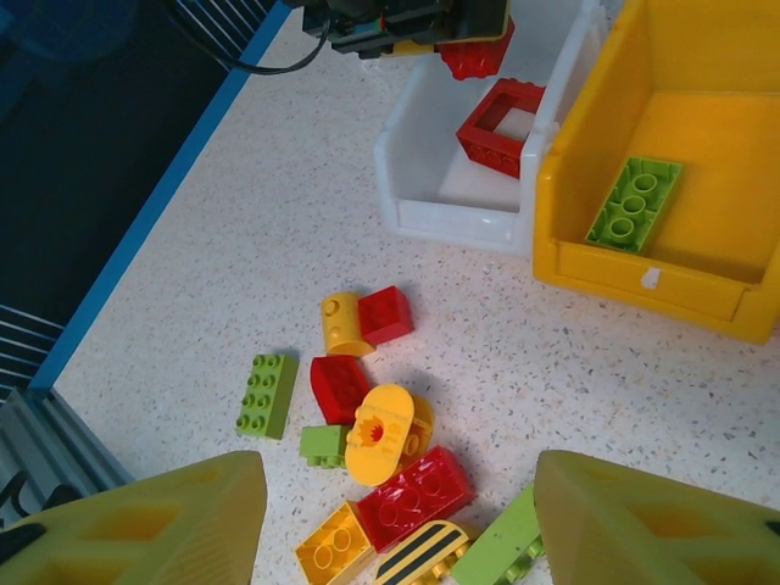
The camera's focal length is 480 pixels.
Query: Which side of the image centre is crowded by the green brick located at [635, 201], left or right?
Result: right
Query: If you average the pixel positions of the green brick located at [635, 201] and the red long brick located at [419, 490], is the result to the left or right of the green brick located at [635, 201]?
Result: left
